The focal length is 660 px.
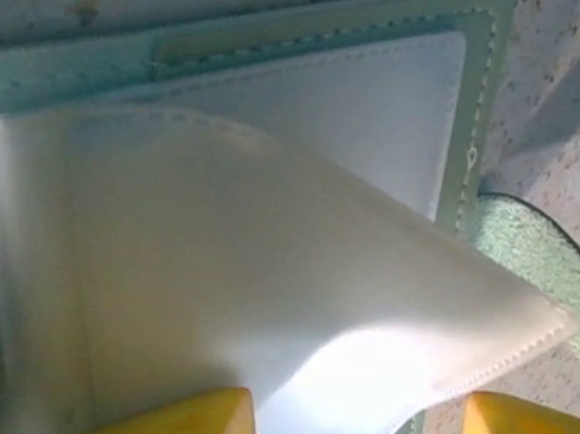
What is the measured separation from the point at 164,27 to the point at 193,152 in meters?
0.013

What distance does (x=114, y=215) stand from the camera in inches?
2.78

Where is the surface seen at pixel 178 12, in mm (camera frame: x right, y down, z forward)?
(-12, -22, 70)

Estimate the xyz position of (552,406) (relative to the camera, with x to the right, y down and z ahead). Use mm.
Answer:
(95, 68, 233)

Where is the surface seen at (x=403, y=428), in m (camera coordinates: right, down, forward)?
(0.026, 0.047, 0.148)

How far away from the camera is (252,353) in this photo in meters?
0.092

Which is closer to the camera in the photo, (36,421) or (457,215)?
(36,421)

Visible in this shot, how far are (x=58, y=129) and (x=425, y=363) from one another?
0.232 ft

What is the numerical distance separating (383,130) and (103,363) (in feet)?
0.155

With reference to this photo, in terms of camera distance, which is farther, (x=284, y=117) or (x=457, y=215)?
(x=457, y=215)

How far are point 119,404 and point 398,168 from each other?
0.050 meters

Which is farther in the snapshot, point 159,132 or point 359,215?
point 359,215

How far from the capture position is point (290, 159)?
80 mm

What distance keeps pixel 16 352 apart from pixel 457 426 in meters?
0.137

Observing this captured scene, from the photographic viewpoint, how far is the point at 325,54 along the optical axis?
0.264 ft

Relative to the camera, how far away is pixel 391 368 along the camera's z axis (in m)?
0.109

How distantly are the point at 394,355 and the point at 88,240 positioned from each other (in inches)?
2.19

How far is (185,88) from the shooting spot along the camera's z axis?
71mm

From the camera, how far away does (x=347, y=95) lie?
8.5 centimetres

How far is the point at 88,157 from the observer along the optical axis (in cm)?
6.6

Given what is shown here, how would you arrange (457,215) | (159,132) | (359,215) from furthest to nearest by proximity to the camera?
(457,215)
(359,215)
(159,132)

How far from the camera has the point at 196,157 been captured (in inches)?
2.87

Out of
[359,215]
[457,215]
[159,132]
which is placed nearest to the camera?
[159,132]
